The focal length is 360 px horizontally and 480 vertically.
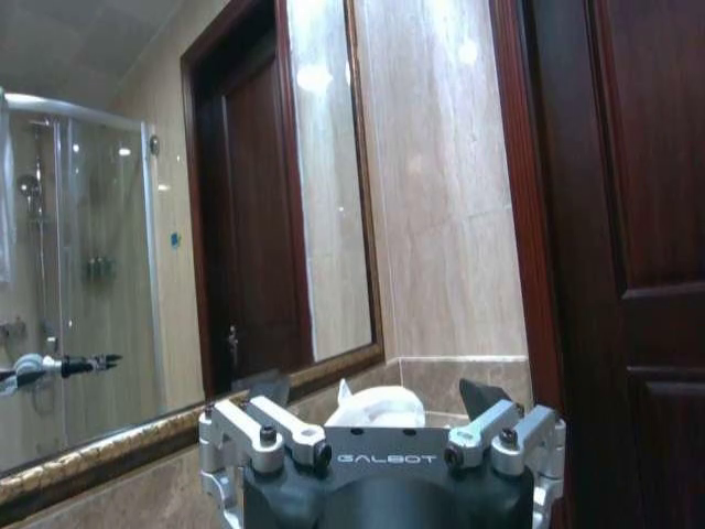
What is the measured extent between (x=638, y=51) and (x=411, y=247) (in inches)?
25.15

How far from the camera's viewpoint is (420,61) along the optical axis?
3.509 ft

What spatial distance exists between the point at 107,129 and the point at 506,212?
2.126 m

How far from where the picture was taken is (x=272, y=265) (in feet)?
5.031

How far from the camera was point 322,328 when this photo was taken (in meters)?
1.278

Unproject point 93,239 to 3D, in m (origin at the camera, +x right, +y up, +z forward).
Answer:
(-1.404, 0.108, 1.906)

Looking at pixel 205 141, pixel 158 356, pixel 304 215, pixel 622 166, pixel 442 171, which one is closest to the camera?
pixel 622 166

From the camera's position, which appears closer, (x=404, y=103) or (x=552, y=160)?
(x=552, y=160)

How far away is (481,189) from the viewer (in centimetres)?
95.5

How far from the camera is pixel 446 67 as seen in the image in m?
1.019

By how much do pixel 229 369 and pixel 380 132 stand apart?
3.675ft

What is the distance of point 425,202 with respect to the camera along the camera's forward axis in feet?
3.456

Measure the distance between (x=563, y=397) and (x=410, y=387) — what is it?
396 mm

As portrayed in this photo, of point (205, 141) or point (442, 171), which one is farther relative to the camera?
point (205, 141)

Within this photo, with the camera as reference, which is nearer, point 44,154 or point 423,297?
point 423,297

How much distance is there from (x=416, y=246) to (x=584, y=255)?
0.429 metres

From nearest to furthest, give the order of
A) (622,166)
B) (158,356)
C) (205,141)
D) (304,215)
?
1. (622,166)
2. (304,215)
3. (205,141)
4. (158,356)

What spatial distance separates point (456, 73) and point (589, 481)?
864 mm

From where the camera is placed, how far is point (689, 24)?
772 mm

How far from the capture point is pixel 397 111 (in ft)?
3.660

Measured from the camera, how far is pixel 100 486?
0.479 metres

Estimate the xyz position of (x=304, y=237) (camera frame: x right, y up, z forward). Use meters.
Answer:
(-0.191, 0.082, 1.329)

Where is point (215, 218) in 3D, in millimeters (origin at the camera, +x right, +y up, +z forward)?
(-682, 175, 1736)
